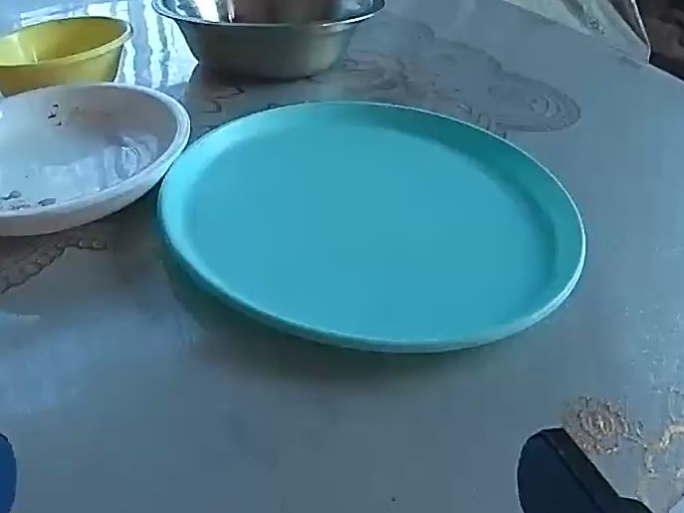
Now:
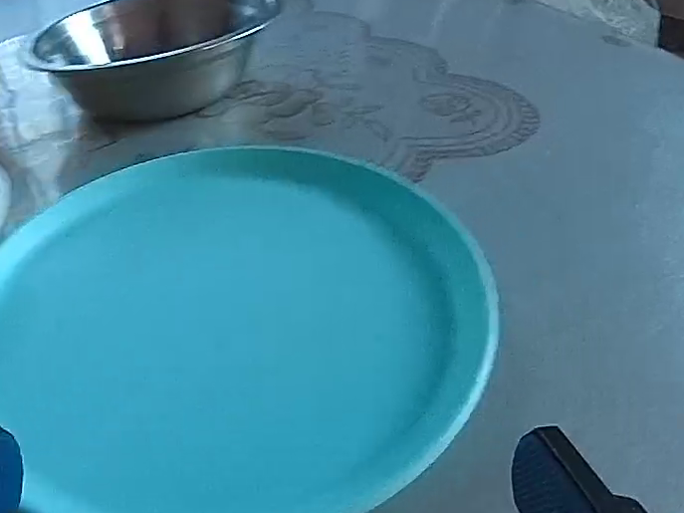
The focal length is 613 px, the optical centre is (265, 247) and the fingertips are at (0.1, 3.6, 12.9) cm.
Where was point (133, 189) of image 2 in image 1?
[292, 124]
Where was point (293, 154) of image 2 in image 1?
[411, 112]
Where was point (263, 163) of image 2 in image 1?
[387, 117]
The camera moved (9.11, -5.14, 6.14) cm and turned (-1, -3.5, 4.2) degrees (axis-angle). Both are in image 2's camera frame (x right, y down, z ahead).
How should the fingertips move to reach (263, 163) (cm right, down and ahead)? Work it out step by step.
Match in image 1: (387, 117)
Lens distortion: small
Corrected for the turn = (387, 117) rotated by (1, 3.5, -4.2) degrees = (417, 94)
Disparity in x = 417 - 263 = 154 px
Pixels from centre = 417 - 265 = 152 px
Depth = (focal length * move right - pixels from centre * move ahead) / disparity = (613 * 9.11 - 152 * 6.14) / 154 = (5584.43 - 933.28) / 154 = 4651.15 / 154 = 30.2 cm
Right of the camera = (x - centre x) * depth / focal length = (263 - 265) * 30.2 / 613 = -0.1 cm
Down from the camera = (y - centre y) * depth / focal length = (163 - 247) * 30.2 / 613 = -4.1 cm
From the fingertips = (right, down, depth) - fingertips = (-0.1, -4.1, 30.2) - (0.1, 3.6, 12.9) = (-0.2, -7.7, 17.3) cm
Between the fingers? no
